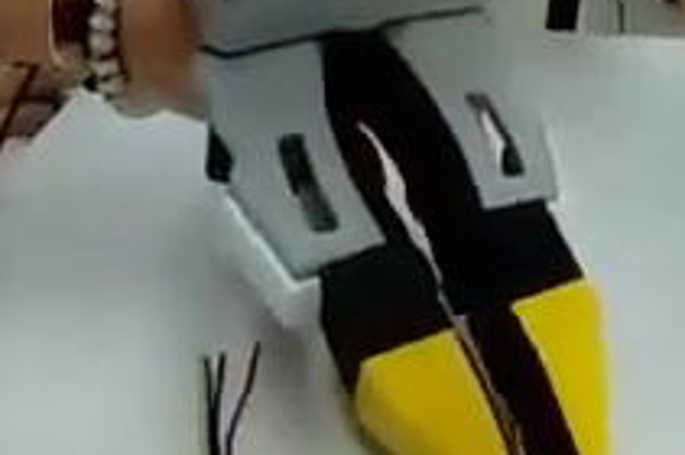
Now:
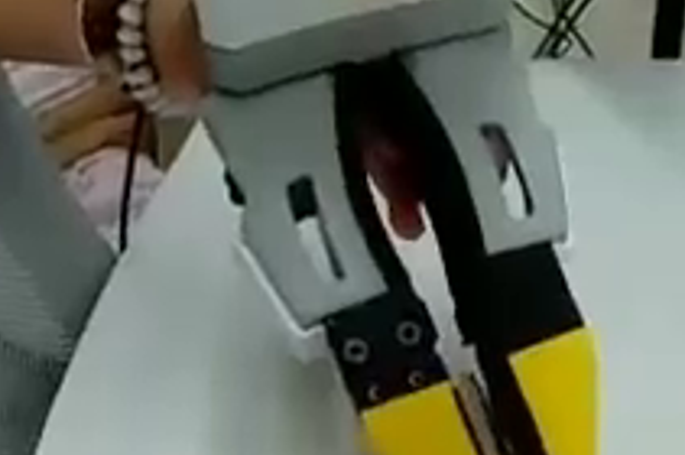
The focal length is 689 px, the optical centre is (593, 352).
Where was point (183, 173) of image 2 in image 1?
[48, 143]
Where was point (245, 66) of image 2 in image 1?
moved
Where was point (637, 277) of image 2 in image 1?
hidden
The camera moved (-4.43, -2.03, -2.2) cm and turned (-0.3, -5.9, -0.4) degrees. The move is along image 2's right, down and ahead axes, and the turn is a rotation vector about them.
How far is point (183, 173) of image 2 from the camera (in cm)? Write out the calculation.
Same point in image 1: (48, 143)
Lens distortion: too large to triangulate
Depth ≈ 35.7 cm
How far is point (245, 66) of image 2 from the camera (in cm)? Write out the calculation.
Same point in image 1: it moved, so can't triangulate
Depth ≈ 12.9 cm
